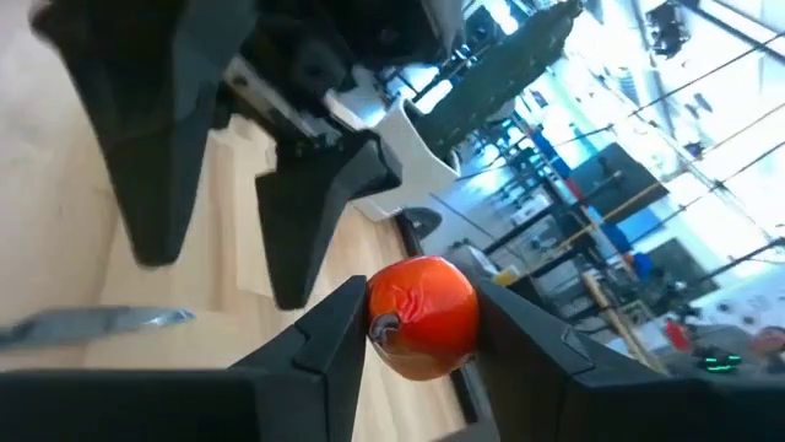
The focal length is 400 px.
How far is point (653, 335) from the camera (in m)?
2.409
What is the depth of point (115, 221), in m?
0.275
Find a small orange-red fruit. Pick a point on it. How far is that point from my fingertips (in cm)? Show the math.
Where the fingertips would meet: at (428, 291), depth: about 10.9 cm
Small orange-red fruit: at (423, 314), depth: about 8.7 cm
Forward = object depth - fingertip depth = 8.7 - 10.9 = -2.2 cm
Right of the fingertips: about -0.3 cm
Down from the fingertips: about 0.2 cm
Total distance = sqrt(forward^2 + right^2 + down^2) = sqrt((-2.2)^2 + (-0.3)^2 + 0.2^2) = 2.2 cm
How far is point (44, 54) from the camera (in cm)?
31.2
